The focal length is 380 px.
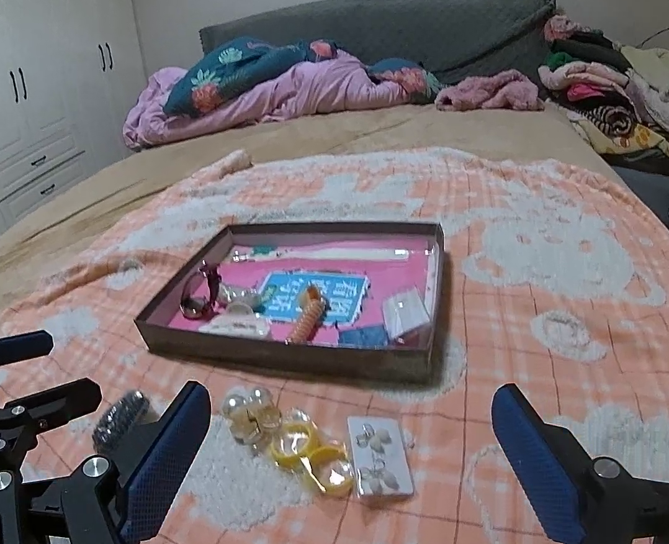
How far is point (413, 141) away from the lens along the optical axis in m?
0.97

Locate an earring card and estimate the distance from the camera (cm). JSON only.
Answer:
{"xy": [379, 465], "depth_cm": 23.0}

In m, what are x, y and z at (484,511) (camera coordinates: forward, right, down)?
(0.196, 0.095, 0.153)

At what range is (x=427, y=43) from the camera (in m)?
1.74

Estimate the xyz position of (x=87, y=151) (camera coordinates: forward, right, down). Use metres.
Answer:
(2.196, -1.761, -0.863)

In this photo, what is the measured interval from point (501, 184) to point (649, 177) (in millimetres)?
1109

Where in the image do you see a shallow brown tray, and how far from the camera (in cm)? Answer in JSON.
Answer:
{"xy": [292, 359], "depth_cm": 32.1}

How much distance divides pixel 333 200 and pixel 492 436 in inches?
19.76

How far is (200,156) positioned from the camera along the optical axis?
3.945 ft

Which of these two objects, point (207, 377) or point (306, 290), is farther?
point (306, 290)

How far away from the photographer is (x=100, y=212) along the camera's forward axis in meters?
0.89

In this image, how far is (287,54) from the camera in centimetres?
157.6

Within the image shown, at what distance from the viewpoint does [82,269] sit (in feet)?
1.79

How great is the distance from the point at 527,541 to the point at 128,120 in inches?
81.36

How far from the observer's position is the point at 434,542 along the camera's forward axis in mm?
186

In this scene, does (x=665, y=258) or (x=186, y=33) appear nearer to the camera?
(x=665, y=258)

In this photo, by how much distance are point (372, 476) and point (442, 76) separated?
203.0 cm

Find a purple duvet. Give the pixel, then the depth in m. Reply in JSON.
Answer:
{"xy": [255, 95], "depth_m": 1.518}

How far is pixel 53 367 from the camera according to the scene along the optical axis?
373mm

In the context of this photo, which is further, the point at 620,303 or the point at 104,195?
the point at 104,195
